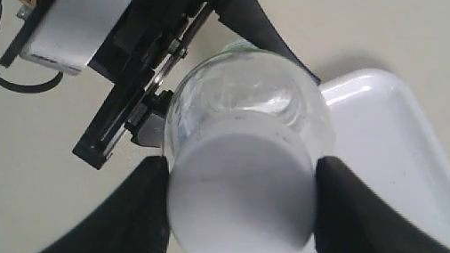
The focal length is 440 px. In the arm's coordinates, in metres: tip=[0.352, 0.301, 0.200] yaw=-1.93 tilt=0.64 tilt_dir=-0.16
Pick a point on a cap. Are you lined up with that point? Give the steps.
Cap: at (239, 201)
Going straight down, the gripper lands at: (275, 190)
Gap right in the picture ≈ 0.002 m
Gap up in the picture ≈ -0.002 m
Picture right, in the arm's axes = (cos(yaw), sin(yaw)) = (cos(-1.93), sin(-1.93)) = (-0.352, -0.936)
Picture up, in the arm's axes = (-sin(yaw), cos(yaw)) = (0.936, -0.352)
Move = gap right · picture right + gap up · picture up = 0.002 · (-0.352, -0.936) + (-0.002) · (0.936, -0.352) = (-0.003, -0.001) m
New position = tip + move = (0.352, 0.301) + (-0.003, -0.001) = (0.349, 0.300) m
Length of the move = √((-0.003)² + (-0.001)²) = 0.003 m
Lined up (within 0.02 m)? 0.003 < 0.02, so yes
